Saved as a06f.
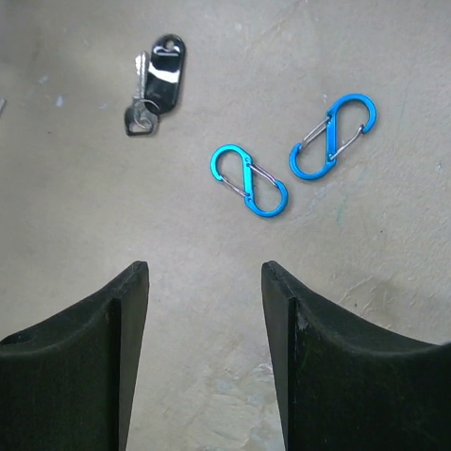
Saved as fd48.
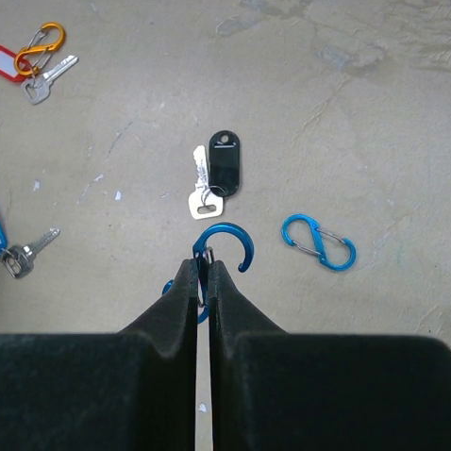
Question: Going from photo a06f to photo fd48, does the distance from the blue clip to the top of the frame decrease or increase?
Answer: increase

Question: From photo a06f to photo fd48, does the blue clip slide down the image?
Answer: yes

